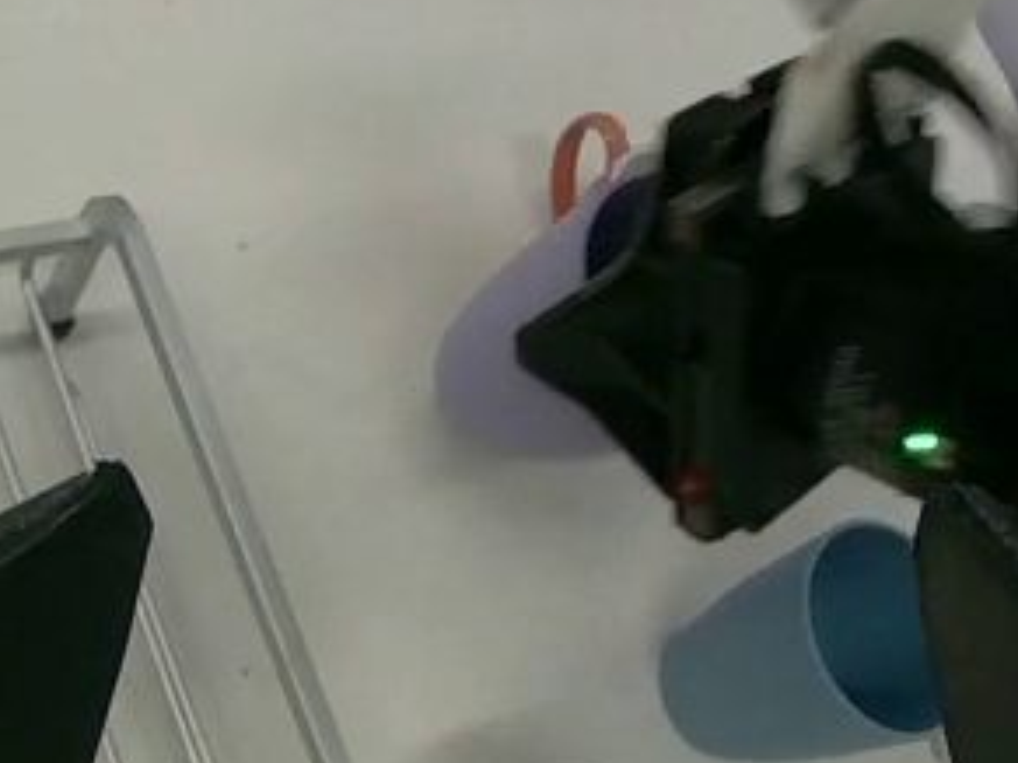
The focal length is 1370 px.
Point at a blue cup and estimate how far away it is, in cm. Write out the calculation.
Pixel: (806, 666)
Endpoints: (774, 562), (812, 754)
Size in the image = √((812 - 774)² + (754 - 562)²) = 196 px
True size ≈ 6.9 cm
Depth = focal length · true size / size in the image = 1370 · 6.9 / 196 = 48.2 cm
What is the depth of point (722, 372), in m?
0.294
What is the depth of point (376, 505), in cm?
50.6
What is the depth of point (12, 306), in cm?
46.4
